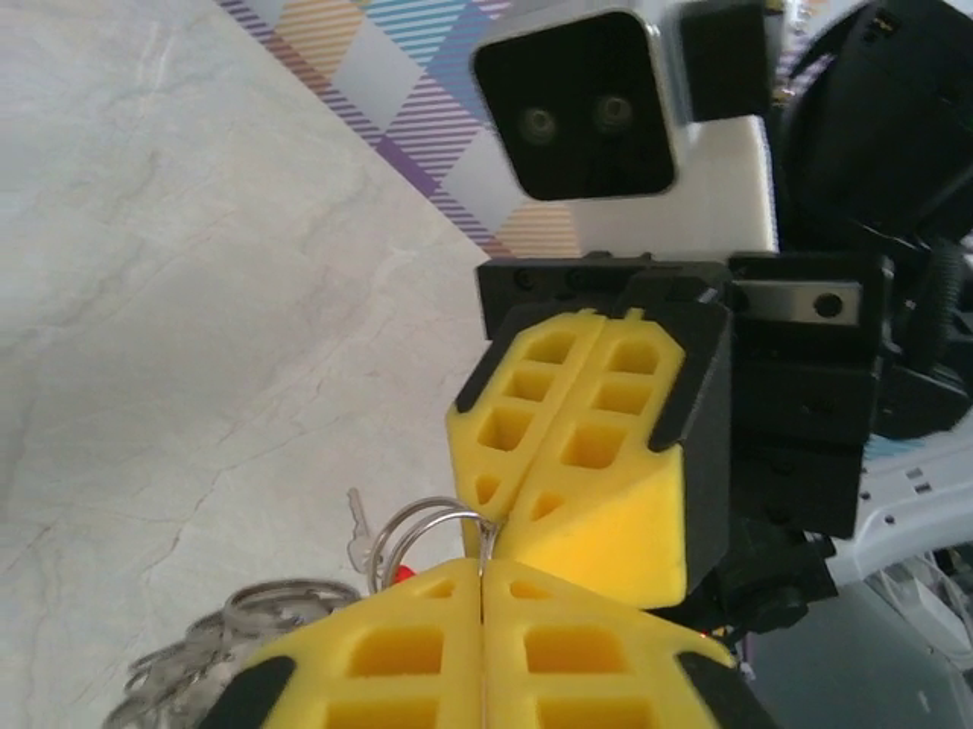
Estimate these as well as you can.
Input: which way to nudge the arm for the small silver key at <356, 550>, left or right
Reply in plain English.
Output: To reach the small silver key at <356, 550>, the hand has to go left.
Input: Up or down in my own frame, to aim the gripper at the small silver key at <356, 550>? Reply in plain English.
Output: In the end effector's frame, pointing straight at the small silver key at <356, 550> requires the gripper to move down.
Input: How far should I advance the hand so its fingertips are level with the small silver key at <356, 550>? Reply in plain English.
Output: Along where the gripper points, the separation between its tips and the small silver key at <356, 550> is 200 millimeters.
